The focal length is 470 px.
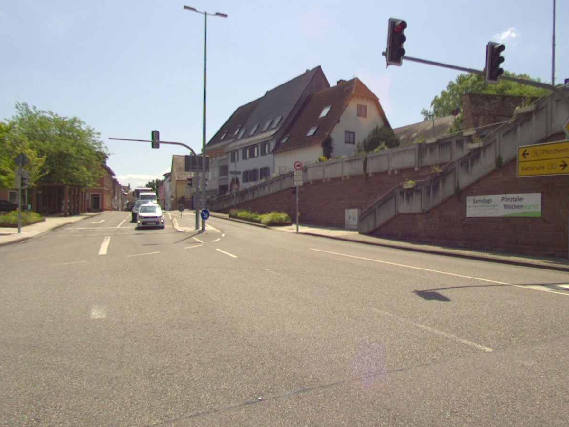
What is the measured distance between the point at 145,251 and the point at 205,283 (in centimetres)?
859

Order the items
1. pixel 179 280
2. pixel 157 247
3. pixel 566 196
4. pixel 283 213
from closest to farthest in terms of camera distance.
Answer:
pixel 179 280, pixel 566 196, pixel 157 247, pixel 283 213

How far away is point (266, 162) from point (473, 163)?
37931 mm

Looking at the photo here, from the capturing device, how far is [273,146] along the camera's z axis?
52.9 meters

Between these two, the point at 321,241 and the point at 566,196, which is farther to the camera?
the point at 321,241

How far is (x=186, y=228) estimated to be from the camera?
31287 millimetres

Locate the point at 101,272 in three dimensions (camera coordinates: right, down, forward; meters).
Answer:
(-4.50, 1.41, 12.03)

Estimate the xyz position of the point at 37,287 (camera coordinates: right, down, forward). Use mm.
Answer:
(-4863, 1417, 9711)

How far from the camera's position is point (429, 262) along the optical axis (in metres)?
14.6

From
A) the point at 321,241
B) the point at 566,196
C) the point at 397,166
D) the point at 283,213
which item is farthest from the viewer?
the point at 283,213

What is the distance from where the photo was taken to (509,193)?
16718 millimetres

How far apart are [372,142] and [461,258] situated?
24.5 metres

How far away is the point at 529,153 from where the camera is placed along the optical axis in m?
15.0

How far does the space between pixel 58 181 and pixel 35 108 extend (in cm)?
722

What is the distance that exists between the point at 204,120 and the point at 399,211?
471 inches

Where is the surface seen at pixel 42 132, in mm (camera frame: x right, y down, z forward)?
(-23346, -7632, 47469)

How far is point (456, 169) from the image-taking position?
1896 cm

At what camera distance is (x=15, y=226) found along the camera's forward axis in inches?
1144

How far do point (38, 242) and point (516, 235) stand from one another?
2021 centimetres

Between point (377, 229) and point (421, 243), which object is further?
point (377, 229)

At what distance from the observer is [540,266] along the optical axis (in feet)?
43.6

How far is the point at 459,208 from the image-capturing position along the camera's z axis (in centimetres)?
1902

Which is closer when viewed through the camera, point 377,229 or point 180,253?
point 180,253
